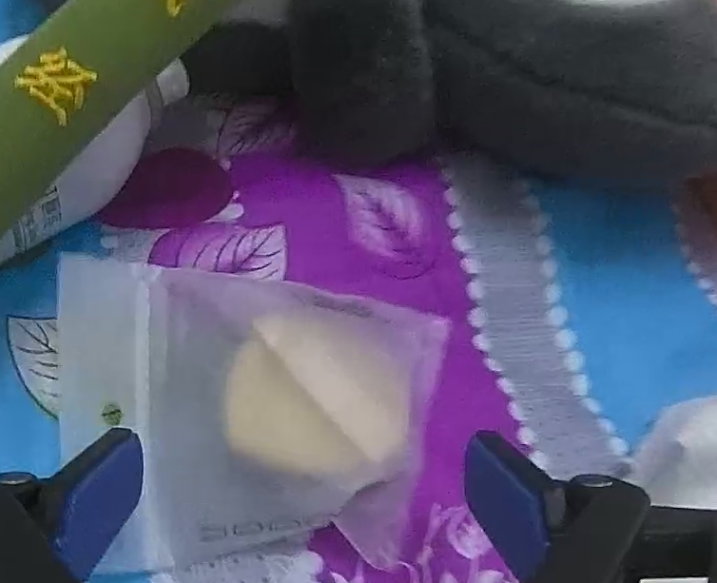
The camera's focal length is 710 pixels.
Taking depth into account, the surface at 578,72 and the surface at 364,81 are 7 cm apart.
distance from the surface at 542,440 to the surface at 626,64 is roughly 12 cm
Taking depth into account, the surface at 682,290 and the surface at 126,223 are 22 cm apart.
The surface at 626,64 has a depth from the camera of 21 cm.
